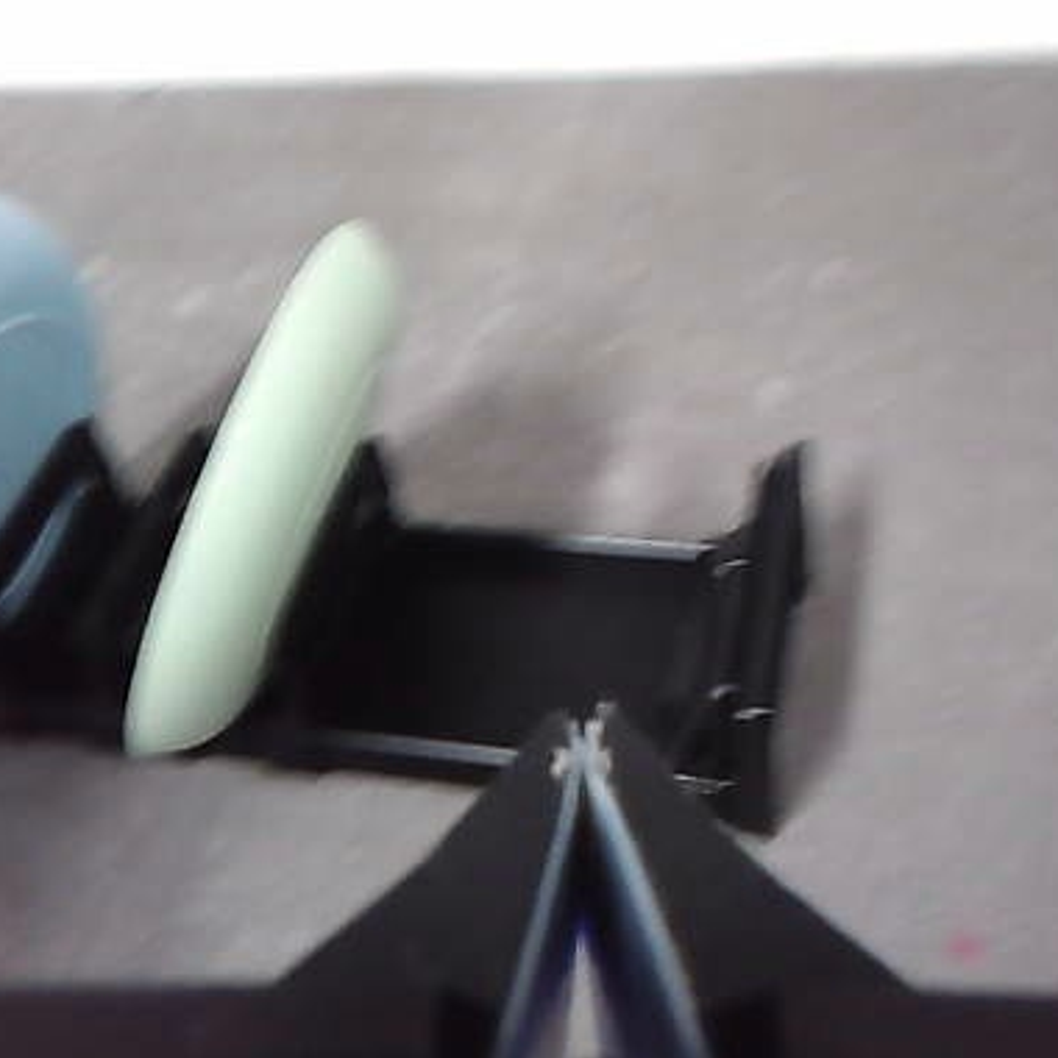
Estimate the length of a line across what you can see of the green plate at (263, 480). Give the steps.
Real size ~ 18.9 cm
Opposite edges: (157, 756), (375, 231)
Size in pixels = sqrt((375 - 157)**2 + (756 - 231)**2) = 568 px
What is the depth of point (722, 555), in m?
0.49
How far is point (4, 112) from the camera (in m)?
0.88
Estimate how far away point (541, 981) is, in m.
0.10
